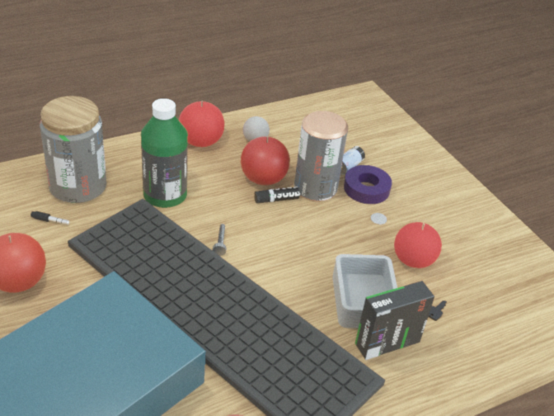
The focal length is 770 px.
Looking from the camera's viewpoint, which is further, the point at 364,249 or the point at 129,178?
the point at 129,178

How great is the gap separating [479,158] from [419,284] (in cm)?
201.2

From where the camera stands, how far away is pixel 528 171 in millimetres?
2792

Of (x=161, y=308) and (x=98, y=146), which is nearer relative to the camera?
(x=161, y=308)

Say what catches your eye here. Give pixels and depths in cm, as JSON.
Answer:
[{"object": "jar", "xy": [73, 148], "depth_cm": 103.1}, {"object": "key", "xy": [437, 311], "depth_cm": 99.9}, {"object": "box", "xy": [83, 361], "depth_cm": 82.5}]

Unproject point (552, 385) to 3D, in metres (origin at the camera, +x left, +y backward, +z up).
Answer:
(-0.738, -2.081, -0.473)

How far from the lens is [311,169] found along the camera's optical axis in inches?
43.63

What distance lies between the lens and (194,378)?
2.834ft

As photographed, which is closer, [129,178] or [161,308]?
[161,308]

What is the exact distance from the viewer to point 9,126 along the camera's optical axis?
2.734m

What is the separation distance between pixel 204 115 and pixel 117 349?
45.5cm

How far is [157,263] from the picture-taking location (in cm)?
100.2

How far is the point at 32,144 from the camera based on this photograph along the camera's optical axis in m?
2.671

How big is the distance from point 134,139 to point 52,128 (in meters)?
0.221

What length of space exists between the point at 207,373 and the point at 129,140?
1.529 feet

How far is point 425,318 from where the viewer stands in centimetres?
92.9

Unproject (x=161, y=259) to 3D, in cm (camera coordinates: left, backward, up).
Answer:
(15.2, -101.1, -6.8)

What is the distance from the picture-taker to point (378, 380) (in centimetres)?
89.7
